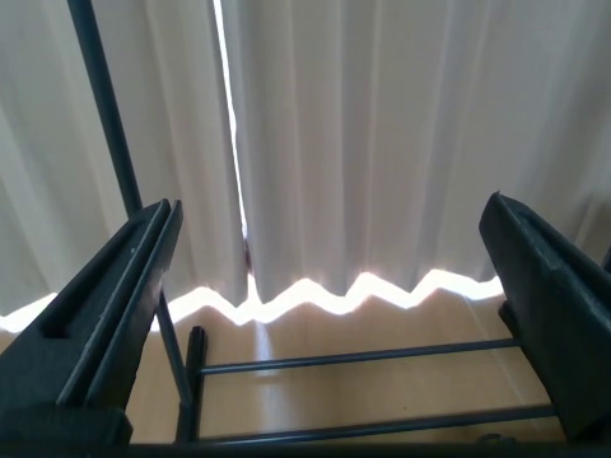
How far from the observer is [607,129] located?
33.04 inches

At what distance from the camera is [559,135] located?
0.84 meters

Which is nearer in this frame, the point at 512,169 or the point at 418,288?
the point at 512,169

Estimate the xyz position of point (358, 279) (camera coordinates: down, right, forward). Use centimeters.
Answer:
(12.5, 13.0, 104.9)

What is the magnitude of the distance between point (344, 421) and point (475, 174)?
1.882 feet

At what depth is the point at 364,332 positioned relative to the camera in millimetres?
983

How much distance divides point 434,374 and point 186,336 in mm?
570

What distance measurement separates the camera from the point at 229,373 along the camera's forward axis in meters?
0.90

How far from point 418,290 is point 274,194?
453 mm

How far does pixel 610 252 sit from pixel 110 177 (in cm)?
90.1

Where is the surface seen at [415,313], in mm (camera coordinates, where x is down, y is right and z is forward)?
(207, 268, 1025)

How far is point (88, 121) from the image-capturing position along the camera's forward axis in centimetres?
75.2

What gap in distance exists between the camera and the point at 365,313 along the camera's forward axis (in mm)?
1031

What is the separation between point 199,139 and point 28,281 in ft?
2.00

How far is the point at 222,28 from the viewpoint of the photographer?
677mm

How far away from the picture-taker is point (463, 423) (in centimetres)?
79.4

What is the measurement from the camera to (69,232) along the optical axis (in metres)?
0.92

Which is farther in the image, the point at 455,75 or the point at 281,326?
the point at 281,326

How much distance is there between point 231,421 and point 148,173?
52.3 cm

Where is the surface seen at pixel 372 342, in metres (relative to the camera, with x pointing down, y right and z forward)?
(0.261, 0.151, 0.959)

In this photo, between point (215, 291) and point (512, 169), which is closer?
point (512, 169)
